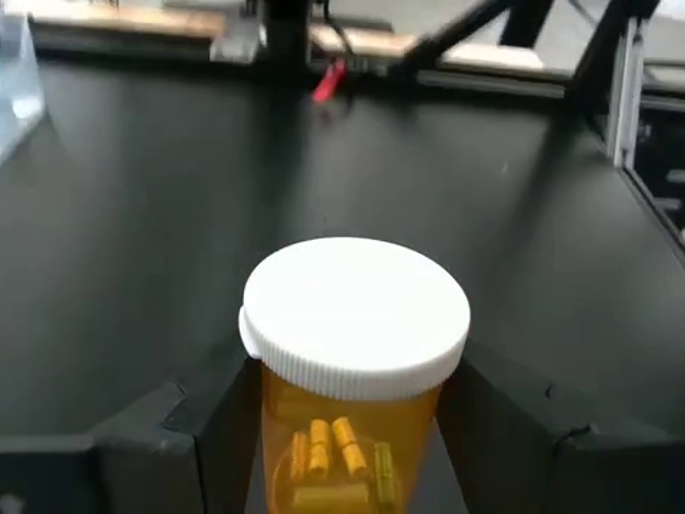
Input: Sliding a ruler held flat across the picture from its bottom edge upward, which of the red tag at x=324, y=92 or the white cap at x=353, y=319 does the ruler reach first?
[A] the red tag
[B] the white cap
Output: B
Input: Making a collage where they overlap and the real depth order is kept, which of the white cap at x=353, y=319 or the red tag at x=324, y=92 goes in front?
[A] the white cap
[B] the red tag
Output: A
